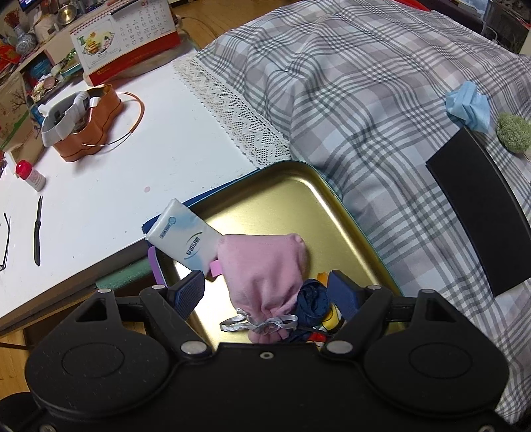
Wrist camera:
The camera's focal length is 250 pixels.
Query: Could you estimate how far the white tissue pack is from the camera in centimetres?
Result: 22.8 centimetres.
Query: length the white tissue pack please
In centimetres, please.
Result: 6.9 centimetres.
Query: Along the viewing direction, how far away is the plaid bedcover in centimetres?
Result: 27.5 centimetres.
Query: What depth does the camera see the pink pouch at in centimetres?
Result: 21.2 centimetres.
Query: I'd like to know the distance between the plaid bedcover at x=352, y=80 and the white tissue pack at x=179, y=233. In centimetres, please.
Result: 27.9 centimetres.
